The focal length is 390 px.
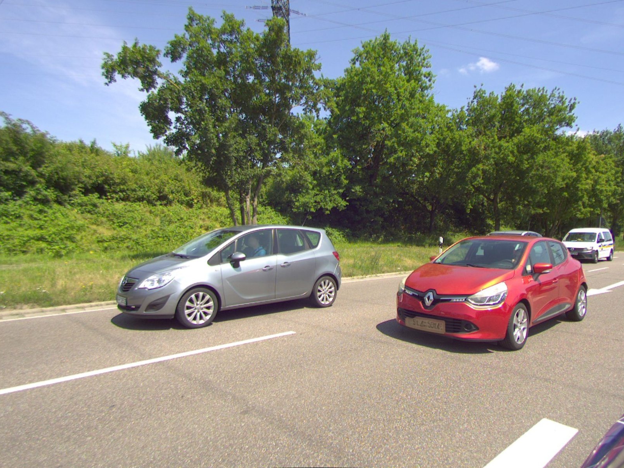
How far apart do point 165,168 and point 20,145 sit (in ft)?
25.4

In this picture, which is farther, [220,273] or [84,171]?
[84,171]

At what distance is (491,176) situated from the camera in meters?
24.6

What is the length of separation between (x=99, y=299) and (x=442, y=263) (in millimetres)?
6696

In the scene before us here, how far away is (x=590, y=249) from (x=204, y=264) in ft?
67.2

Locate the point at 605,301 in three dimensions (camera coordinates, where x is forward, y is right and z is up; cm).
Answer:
(833, 639, -141)

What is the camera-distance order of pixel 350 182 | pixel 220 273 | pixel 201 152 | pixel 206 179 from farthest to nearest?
pixel 350 182
pixel 206 179
pixel 201 152
pixel 220 273

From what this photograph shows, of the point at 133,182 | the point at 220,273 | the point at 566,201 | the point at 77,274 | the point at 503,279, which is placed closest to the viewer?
the point at 503,279

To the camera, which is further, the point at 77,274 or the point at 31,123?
the point at 31,123

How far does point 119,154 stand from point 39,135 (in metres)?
7.59

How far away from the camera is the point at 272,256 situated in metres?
6.85

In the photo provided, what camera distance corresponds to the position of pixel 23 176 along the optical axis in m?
16.6

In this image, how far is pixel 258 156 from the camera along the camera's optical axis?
12696 mm

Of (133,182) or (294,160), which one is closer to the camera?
(294,160)

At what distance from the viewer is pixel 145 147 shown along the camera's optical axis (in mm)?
25438

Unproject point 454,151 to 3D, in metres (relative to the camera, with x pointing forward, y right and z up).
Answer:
(24.12, 8.99, 4.95)

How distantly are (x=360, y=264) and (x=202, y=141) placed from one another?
6.39m

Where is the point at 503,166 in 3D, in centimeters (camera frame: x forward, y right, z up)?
(2237, 1118, 380)

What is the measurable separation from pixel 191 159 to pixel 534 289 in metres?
10.1

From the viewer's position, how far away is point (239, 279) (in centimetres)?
640

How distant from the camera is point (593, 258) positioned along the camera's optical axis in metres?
19.3

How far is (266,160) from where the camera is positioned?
13.2 meters

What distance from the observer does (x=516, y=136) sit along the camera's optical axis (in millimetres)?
24293
